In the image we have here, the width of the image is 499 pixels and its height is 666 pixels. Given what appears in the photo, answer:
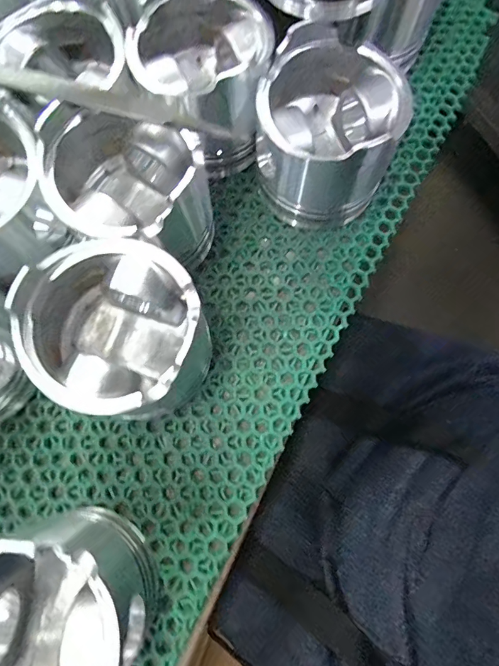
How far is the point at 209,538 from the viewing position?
0.805ft

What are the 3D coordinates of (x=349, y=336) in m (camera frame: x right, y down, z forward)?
(0.118, 0.004, 0.468)

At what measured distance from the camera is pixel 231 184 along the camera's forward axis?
30.8 cm

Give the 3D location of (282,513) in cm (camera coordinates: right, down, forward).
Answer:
(3.5, 19.1, 41.9)

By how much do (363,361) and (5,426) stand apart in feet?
1.141

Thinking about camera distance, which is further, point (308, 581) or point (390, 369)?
point (390, 369)

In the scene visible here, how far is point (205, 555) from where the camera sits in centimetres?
24.3

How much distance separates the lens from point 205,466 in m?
0.258

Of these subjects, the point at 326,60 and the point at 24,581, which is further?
the point at 326,60

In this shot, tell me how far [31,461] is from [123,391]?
0.106 meters

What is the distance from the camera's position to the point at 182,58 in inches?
11.66

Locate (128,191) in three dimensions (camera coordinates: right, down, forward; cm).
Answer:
(-8.5, -9.9, 27.9)

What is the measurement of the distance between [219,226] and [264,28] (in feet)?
0.412

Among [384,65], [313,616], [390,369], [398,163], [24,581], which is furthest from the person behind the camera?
[390,369]

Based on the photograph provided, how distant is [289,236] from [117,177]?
130 millimetres

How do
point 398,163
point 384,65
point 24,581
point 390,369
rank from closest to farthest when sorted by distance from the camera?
point 24,581
point 384,65
point 398,163
point 390,369

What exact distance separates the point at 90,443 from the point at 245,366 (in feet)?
0.377

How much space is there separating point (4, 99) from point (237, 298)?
7.10 inches

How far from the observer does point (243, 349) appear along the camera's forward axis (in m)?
0.278

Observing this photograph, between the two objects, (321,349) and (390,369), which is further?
(390,369)

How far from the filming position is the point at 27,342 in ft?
0.651

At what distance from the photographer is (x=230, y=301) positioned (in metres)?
0.287

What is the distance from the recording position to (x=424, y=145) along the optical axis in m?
0.317
